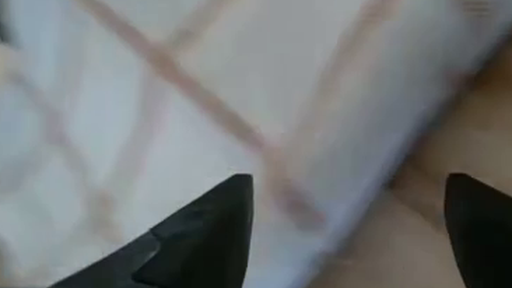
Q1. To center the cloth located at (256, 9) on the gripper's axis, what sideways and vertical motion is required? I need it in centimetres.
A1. 3.1 centimetres to the left; 3.6 centimetres up

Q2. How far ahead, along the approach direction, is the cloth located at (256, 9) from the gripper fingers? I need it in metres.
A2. about 0.065 metres

